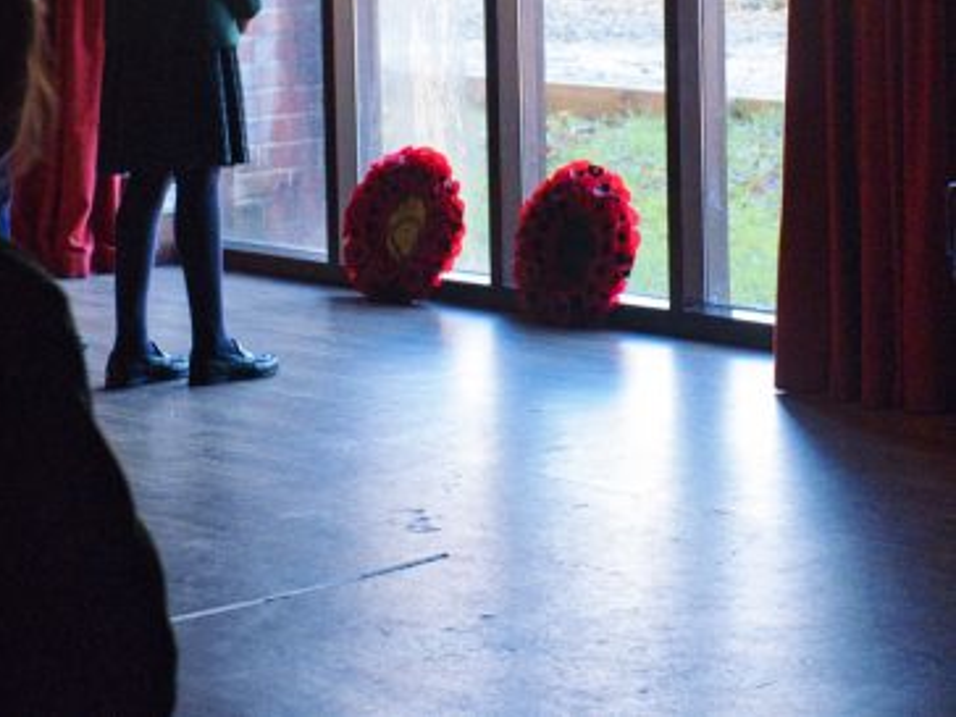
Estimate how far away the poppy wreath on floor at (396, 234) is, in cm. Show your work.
Opposite edges: (404, 146), (404, 303)
Actual span ≈ 38.9 cm
Span in the image = 303 - 146 = 157 px
Focal length ≈ 3640 px
Depth = focal length · actual span / span in the image = 3640 · 38.9 / 157 = 901.9 cm
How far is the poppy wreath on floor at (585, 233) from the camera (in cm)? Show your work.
Opposite edges: (577, 159), (577, 326)
Actual span ≈ 38.8 cm
Span in the image = 326 - 159 = 167 px
Depth = focal length · actual span / span in the image = 3640 · 38.8 / 167 = 845.7 cm
